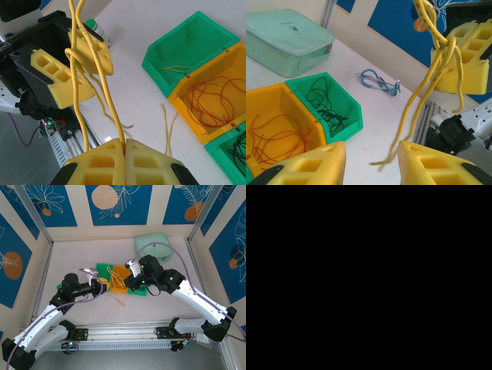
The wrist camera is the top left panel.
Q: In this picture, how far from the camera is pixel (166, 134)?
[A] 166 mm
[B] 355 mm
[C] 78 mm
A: [B] 355 mm
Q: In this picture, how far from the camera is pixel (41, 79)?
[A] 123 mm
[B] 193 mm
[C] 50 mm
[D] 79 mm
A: [A] 123 mm
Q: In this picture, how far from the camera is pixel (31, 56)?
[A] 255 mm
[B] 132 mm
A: [B] 132 mm
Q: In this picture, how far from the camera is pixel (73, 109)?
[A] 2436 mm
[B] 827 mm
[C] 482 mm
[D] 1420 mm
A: [C] 482 mm
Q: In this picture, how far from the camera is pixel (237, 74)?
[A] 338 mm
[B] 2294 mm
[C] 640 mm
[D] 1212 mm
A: [A] 338 mm
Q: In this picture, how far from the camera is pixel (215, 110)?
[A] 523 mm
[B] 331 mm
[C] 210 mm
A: [B] 331 mm
